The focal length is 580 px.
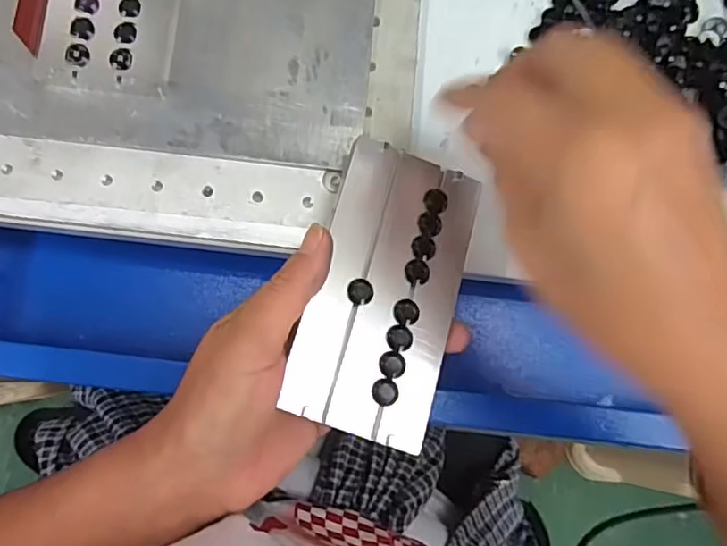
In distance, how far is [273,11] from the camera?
0.292 m

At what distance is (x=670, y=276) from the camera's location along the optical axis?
190 mm

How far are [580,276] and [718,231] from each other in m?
0.042

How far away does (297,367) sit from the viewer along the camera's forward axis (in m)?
0.236

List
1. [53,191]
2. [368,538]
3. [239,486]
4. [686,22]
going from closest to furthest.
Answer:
[239,486], [53,191], [368,538], [686,22]

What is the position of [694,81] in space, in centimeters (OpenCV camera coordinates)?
(16.5, -9.9, 32.3)

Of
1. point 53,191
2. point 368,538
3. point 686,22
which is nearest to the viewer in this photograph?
point 53,191

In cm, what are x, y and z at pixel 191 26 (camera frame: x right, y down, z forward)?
(-8.8, -12.6, 27.9)

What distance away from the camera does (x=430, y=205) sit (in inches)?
10.58

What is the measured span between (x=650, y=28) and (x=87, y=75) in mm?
291

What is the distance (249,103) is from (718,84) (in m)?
0.238

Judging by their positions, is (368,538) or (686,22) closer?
(368,538)

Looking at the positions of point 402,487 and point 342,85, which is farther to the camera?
point 402,487

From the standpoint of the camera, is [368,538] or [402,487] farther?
[402,487]

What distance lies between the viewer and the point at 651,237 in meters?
0.187

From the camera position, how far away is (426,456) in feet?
1.267

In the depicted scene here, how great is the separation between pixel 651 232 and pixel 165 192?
7.98 inches

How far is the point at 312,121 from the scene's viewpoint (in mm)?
287

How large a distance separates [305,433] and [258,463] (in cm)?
2.8

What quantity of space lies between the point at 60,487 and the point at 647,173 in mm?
242

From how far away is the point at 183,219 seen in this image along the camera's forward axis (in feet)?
0.902

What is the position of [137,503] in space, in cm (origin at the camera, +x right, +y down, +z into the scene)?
(-8.7, 8.7, 21.8)

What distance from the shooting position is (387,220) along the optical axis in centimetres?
26.1
